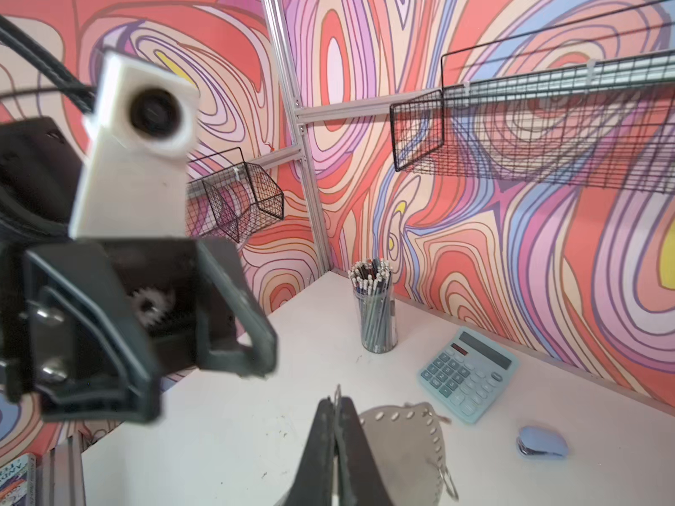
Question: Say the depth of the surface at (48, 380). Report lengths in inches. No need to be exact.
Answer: 4 inches.

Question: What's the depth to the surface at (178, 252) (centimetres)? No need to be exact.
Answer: 15 centimetres.

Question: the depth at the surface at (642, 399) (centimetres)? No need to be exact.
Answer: 47 centimetres.

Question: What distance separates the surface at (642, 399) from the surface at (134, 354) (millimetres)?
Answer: 703 millimetres.

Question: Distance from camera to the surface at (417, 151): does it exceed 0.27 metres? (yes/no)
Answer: Yes.

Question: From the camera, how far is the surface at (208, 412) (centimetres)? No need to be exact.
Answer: 58 centimetres.

